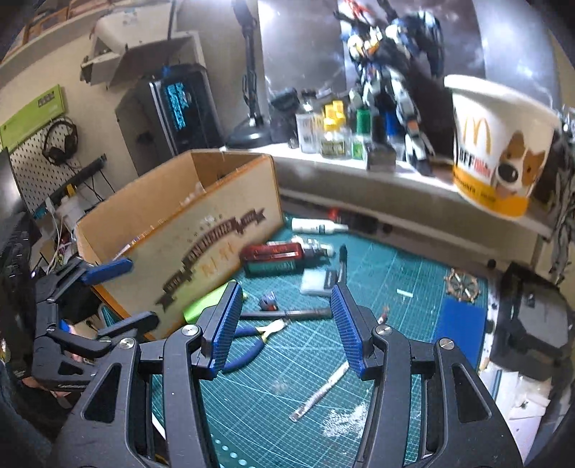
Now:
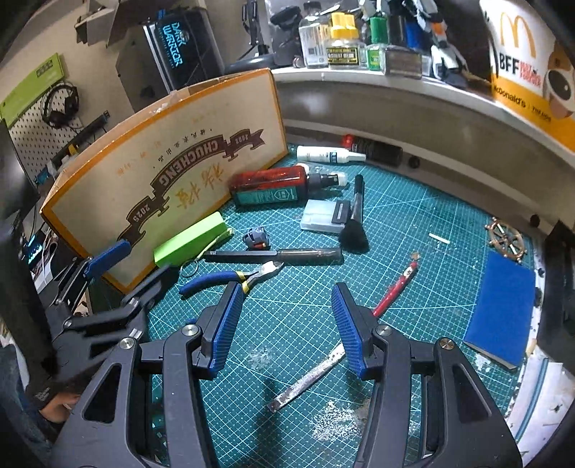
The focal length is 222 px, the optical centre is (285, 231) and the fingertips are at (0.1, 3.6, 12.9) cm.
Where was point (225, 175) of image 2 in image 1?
[236, 248]
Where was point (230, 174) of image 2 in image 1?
[240, 247]
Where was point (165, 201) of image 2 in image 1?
[192, 273]
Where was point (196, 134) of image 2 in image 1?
[216, 218]
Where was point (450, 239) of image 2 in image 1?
[413, 292]
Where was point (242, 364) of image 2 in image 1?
[268, 392]
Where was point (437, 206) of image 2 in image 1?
[404, 266]
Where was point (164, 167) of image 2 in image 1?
[191, 246]
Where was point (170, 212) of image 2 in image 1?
[196, 282]
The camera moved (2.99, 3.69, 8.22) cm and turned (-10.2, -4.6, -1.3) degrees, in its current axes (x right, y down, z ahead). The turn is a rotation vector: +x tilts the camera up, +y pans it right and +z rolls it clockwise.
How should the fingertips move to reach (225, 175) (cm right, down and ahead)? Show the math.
Match in image 1: (236, 248)
Lens distortion: too large to triangulate
Depth ≈ 28.6 cm
Right of the camera ≈ -8.1 cm
Down from the camera ≈ -7.7 cm
From the fingertips = (right, down, depth) - fingertips = (-8.1, -7.7, 28.6) - (0.1, 3.6, 12.9) = (-8.2, -11.3, 15.7) cm
Between the fingers? no
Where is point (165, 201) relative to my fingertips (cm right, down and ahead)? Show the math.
Match in image 1: (192, 273)
Lens distortion: too large to triangulate
Depth ≈ 22.9 cm
Right of the camera ≈ -13.9 cm
Down from the camera ≈ -3.6 cm
From the fingertips = (right, down, depth) - fingertips = (-13.9, -3.6, 22.9) - (0.1, 3.6, 12.9) = (-14.0, -7.2, 10.0) cm
Between the fingers? no
